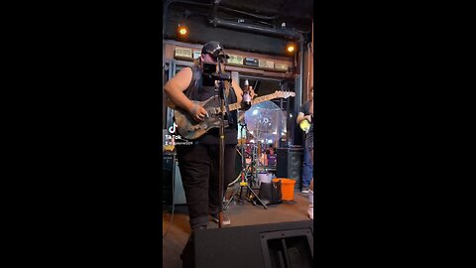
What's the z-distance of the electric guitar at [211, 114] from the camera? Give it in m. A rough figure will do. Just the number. 2.3
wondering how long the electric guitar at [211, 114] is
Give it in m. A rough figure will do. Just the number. 0.9
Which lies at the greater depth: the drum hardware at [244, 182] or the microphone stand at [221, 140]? drum hardware
